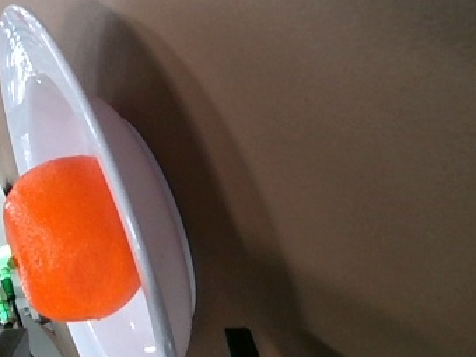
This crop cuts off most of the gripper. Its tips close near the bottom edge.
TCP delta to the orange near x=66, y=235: Left 0.025 meters, up 0.024 meters, forward 0.044 meters.
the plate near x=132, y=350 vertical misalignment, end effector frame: Down 0.050 meters.
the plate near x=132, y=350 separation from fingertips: 0.112 meters.
